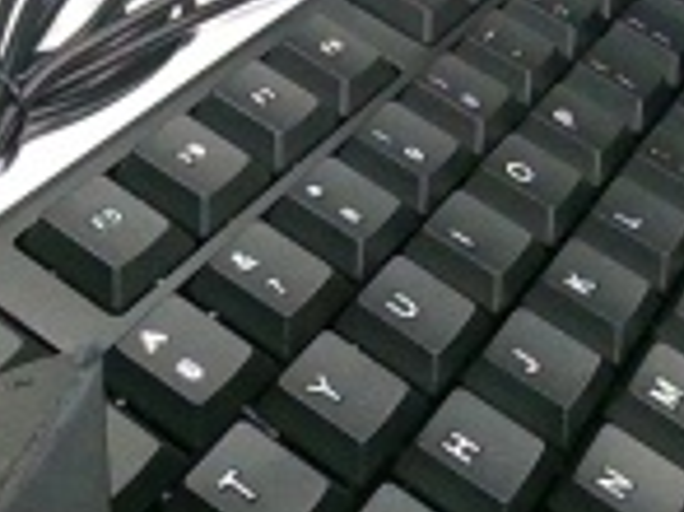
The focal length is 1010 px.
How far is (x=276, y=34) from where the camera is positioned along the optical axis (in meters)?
0.18

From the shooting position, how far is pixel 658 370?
14.6 cm

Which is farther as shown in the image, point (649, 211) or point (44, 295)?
point (649, 211)

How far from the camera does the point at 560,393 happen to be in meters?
0.14

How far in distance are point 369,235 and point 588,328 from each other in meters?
0.04

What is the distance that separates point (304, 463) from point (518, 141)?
0.246 ft

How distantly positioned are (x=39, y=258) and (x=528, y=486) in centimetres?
7.4

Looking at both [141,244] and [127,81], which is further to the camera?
[127,81]

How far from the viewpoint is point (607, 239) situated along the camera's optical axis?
0.16 metres

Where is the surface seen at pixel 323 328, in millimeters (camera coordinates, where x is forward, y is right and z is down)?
(143, -3, 10)

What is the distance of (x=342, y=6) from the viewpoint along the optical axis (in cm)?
19.2

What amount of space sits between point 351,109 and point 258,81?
0.055ft

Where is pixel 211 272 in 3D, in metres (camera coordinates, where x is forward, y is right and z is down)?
(0.140, -0.018, 0.002)

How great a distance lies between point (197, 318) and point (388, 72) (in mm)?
68

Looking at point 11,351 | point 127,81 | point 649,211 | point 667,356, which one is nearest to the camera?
point 11,351

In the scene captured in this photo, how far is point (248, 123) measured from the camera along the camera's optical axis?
0.16 meters

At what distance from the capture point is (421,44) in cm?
19.0

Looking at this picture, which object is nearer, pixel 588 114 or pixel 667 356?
pixel 667 356

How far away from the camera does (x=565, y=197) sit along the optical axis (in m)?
0.17

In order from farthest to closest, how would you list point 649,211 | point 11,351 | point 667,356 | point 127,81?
point 127,81 → point 649,211 → point 667,356 → point 11,351

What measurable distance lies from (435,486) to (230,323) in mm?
36

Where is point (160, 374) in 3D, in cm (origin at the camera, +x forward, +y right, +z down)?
(12.6, -2.3, 1.5)

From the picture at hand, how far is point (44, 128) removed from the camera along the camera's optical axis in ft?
0.59
